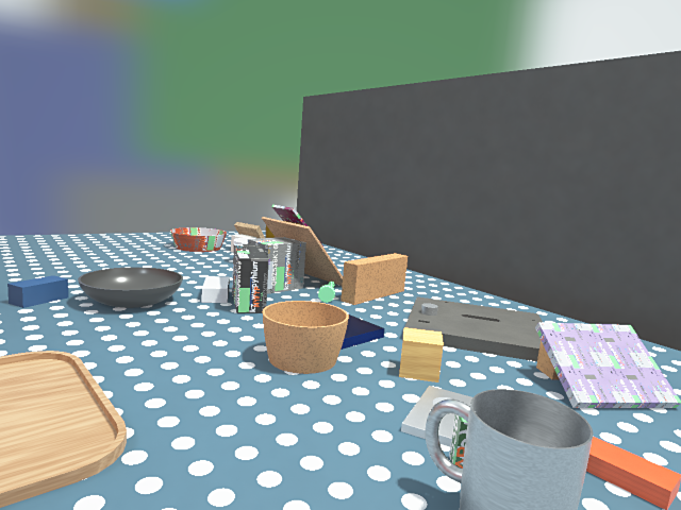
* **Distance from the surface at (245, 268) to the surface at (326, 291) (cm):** 16.2
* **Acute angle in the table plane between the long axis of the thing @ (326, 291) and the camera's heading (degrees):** 5
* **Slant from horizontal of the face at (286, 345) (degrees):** 80
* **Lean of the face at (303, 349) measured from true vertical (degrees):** 10
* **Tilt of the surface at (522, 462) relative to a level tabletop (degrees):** 90
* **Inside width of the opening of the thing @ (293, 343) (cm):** 9.6
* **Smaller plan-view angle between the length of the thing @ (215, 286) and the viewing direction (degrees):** 11
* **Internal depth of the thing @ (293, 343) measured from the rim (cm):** 5.3
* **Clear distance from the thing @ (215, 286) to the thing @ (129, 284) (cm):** 3.2
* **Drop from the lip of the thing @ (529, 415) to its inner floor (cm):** 7.6
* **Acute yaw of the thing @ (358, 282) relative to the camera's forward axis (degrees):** 39
